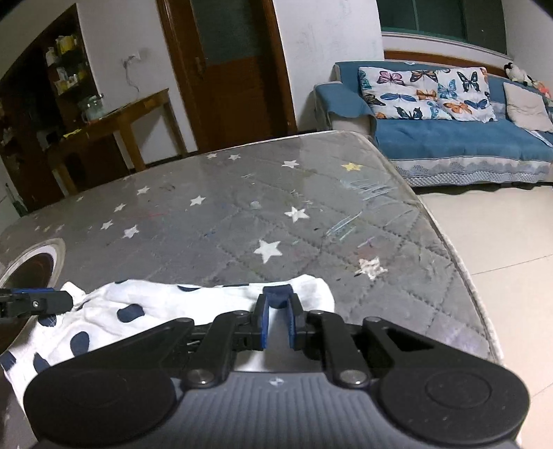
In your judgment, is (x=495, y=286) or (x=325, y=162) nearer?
(x=325, y=162)

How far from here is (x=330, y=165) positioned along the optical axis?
0.32 meters

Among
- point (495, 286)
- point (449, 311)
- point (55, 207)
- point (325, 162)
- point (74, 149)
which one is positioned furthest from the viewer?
point (74, 149)

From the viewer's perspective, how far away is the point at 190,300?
0.464ft

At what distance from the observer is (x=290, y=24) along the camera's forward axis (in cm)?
143.6

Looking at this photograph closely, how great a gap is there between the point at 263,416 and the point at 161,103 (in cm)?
205.8

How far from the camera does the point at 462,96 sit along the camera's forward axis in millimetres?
1364

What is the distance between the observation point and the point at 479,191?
120.5cm

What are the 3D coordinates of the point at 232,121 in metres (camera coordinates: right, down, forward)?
(-0.386, -0.902, 2.113)

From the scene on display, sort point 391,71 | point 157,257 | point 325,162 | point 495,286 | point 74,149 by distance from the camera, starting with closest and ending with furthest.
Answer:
point 157,257
point 325,162
point 495,286
point 74,149
point 391,71

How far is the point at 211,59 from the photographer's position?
1786 millimetres

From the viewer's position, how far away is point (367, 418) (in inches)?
1.56

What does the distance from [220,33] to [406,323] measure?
2291 millimetres

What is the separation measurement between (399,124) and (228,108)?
1413 mm

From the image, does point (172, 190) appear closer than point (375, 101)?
Yes

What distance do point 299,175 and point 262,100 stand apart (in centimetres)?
196.2

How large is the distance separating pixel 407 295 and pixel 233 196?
221mm

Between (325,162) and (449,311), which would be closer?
(449,311)

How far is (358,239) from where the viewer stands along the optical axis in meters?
0.21

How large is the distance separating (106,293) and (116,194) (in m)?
0.33

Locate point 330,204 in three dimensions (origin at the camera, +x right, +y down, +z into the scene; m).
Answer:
(0.054, -0.020, 0.256)

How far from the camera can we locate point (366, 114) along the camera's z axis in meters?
1.06

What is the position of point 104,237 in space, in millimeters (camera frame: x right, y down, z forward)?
(-239, 14, 302)
